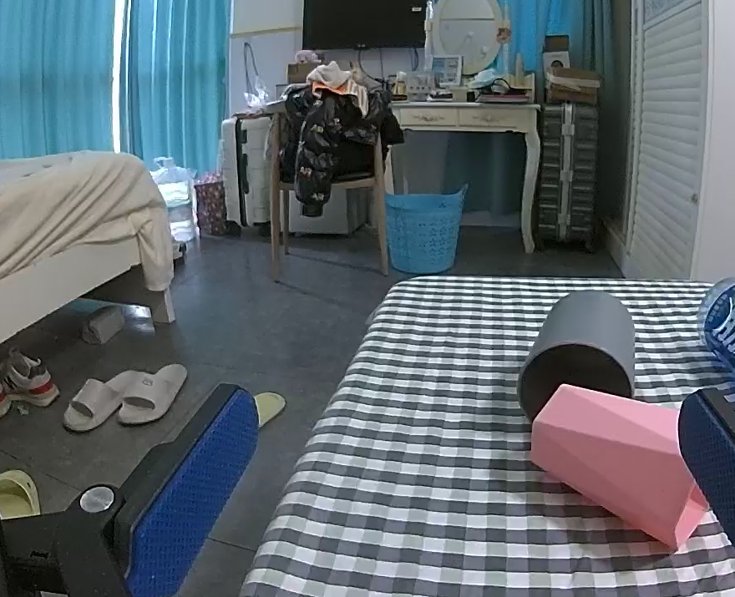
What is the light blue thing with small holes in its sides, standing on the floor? A plastic basket
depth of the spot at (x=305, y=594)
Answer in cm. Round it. It's roughly 21 centimetres from the lens.
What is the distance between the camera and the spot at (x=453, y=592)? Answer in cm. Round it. 20 centimetres from the camera.
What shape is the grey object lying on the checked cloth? It is a cylinder with an open end.
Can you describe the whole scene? This is a lived-in bedroom with a bed on the left, shoes on the dark floor, and a chair piled with clothes in front of a white dressing table. In the foreground, a table covered with a checked cloth holds a grey cylinder and a pink container, with the gripper's blue-padded jaws nearby. Blue curtains hang at the back and suitcases stand by the dressing table.
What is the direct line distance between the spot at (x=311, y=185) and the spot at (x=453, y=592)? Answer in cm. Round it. I get 168 centimetres.
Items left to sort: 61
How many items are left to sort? 61 items
